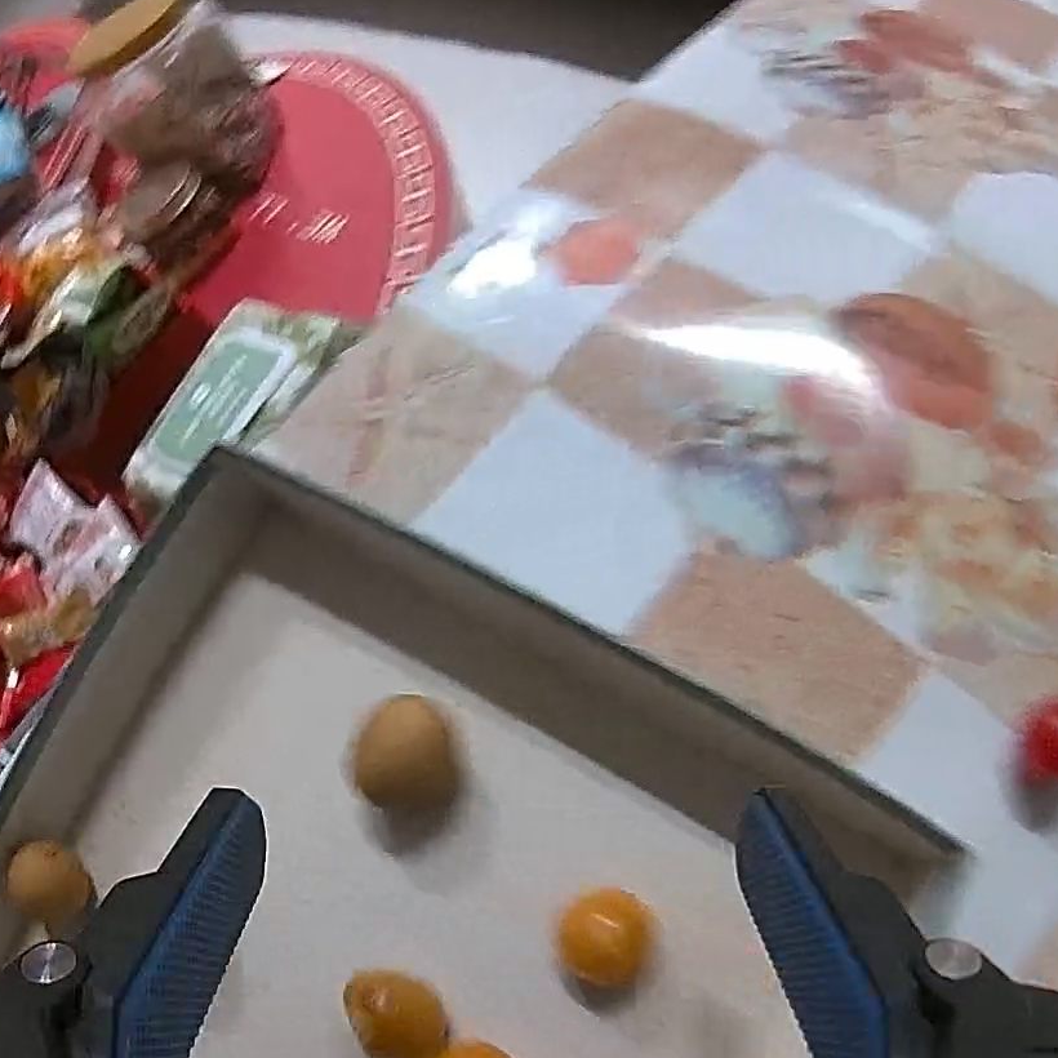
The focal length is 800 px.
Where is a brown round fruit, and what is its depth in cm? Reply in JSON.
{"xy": [405, 750], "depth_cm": 17.6}
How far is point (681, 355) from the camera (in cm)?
21.4
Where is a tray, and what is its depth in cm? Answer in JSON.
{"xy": [270, 609], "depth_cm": 21.9}
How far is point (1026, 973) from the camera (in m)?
0.141
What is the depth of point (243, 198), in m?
0.578
